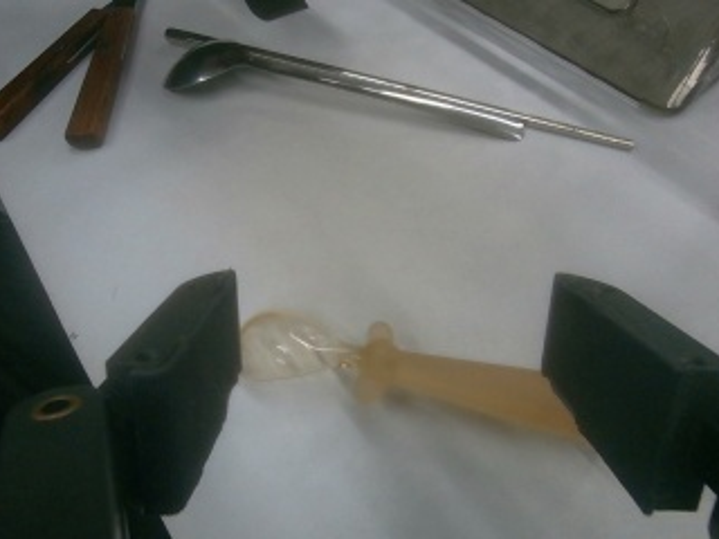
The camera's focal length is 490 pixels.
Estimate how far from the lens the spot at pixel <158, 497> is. About 67 mm
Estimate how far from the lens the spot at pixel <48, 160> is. About 230 mm
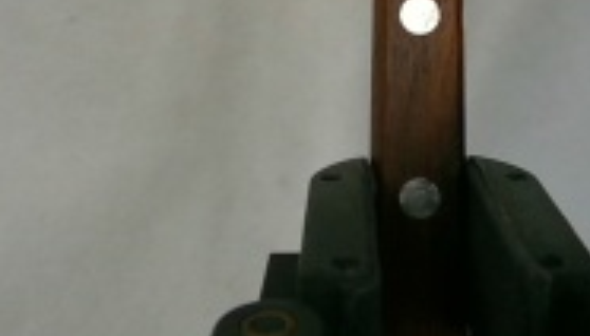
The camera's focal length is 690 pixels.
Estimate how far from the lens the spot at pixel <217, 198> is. About 153 mm
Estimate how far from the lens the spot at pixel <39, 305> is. About 150 mm
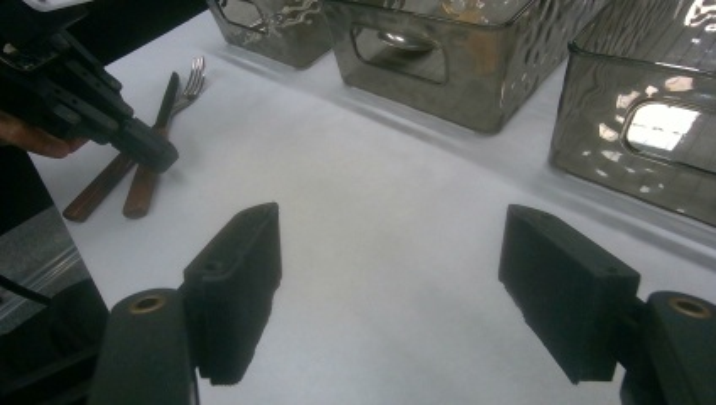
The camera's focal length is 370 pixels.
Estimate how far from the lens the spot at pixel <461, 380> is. About 160 mm
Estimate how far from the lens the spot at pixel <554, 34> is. About 241 mm
